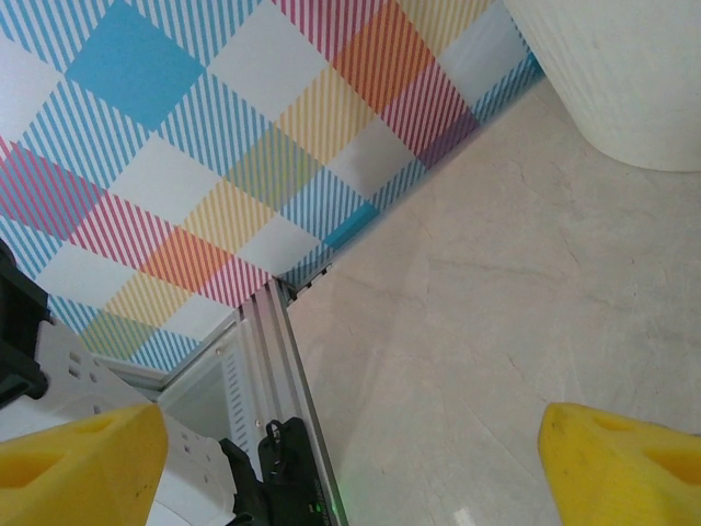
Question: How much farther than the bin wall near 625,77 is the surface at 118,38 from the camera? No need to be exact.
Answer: 4in

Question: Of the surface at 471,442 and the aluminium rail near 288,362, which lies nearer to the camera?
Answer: the surface at 471,442

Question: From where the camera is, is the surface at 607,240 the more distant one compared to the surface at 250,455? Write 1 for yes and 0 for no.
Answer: 0

